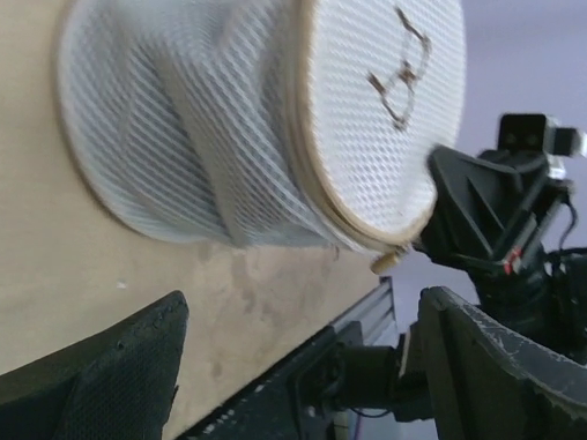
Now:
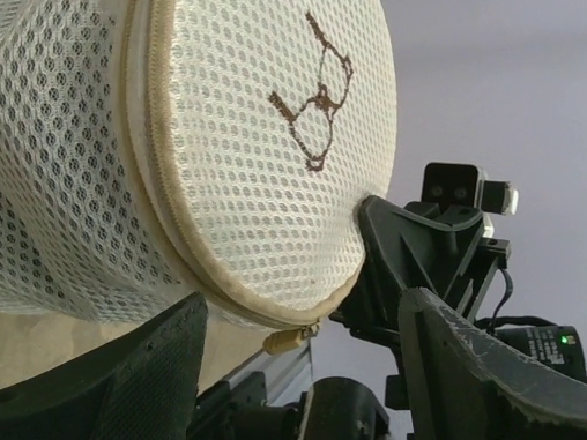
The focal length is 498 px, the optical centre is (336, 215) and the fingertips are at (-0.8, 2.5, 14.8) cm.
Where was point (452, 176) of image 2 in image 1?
[523, 124]
